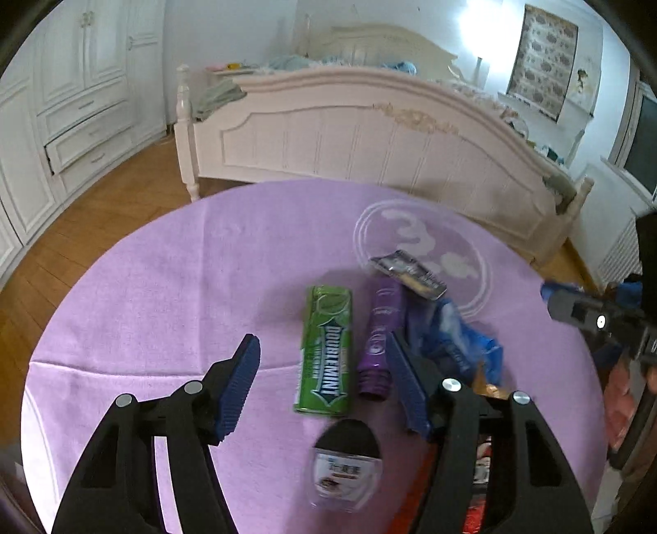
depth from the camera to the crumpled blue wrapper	14.1 cm
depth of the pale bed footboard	83.0 cm
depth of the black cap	11.4 cm
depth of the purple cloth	16.8 cm
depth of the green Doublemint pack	14.0 cm
